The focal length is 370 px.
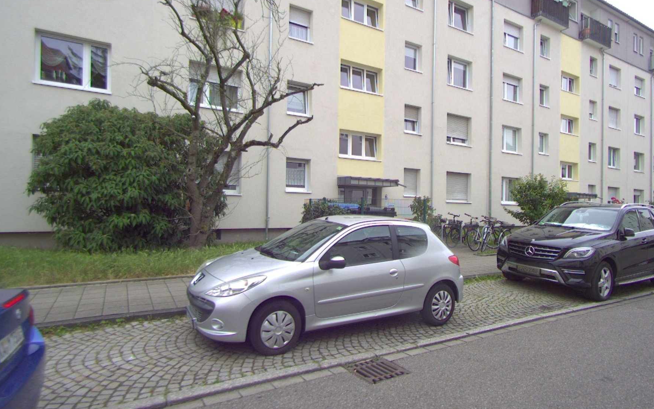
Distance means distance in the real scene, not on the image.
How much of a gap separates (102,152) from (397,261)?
22.6ft

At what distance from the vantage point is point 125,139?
8201 millimetres

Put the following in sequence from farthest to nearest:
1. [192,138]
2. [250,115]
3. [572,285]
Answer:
[250,115] → [192,138] → [572,285]

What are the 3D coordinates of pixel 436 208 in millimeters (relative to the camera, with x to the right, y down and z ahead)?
(5206, 167, 17489)

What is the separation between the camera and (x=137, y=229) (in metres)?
8.85

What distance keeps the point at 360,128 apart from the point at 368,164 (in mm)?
1472

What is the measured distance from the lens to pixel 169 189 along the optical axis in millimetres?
8896

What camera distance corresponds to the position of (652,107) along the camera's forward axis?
29.7m

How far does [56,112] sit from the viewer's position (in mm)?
10138

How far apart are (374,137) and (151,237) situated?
33.4 ft

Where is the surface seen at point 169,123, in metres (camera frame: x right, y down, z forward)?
(-3.89, -1.92, 9.10)

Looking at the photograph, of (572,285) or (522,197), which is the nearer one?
(572,285)

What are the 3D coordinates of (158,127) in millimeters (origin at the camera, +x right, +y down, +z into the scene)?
(-4085, -1787, 8912)

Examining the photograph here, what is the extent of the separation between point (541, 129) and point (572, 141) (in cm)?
350

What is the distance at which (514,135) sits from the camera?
68.6 ft

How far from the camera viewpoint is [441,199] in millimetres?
17681

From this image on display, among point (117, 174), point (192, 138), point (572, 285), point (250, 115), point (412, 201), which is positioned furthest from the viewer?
point (412, 201)

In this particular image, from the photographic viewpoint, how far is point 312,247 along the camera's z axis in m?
4.29

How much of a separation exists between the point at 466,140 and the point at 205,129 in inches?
531

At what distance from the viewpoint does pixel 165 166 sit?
893 centimetres

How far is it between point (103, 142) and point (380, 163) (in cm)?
1057

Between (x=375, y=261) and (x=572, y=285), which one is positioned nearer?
(x=375, y=261)

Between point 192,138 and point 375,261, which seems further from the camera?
point 192,138
